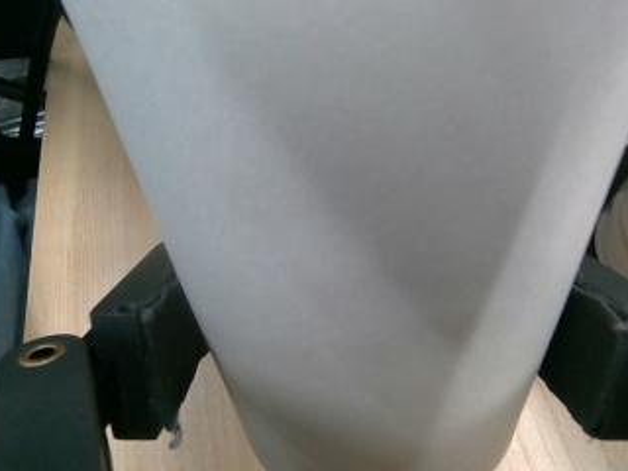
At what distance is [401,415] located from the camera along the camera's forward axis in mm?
66

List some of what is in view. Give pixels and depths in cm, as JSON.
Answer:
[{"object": "cup wall", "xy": [381, 226], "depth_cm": 4.7}]

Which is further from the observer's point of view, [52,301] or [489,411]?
[52,301]

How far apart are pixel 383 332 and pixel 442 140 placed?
0.089ft

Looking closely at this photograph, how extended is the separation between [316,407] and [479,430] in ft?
0.09

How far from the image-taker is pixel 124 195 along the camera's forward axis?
250 mm

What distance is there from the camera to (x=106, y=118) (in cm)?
28.4

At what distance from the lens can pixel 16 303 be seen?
22.5 centimetres

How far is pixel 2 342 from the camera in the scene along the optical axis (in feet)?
0.67

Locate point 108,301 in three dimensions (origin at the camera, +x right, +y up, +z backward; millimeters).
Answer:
(-33, -11, -70)

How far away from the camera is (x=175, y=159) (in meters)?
0.05

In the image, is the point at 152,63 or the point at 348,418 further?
the point at 348,418

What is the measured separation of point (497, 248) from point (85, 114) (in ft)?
1.01

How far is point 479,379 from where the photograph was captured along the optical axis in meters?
0.06

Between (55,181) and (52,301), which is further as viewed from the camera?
(55,181)

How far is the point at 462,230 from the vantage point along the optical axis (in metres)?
0.05

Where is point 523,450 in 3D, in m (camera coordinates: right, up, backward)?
(0.081, -0.084, -0.163)

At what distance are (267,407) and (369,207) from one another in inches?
1.74
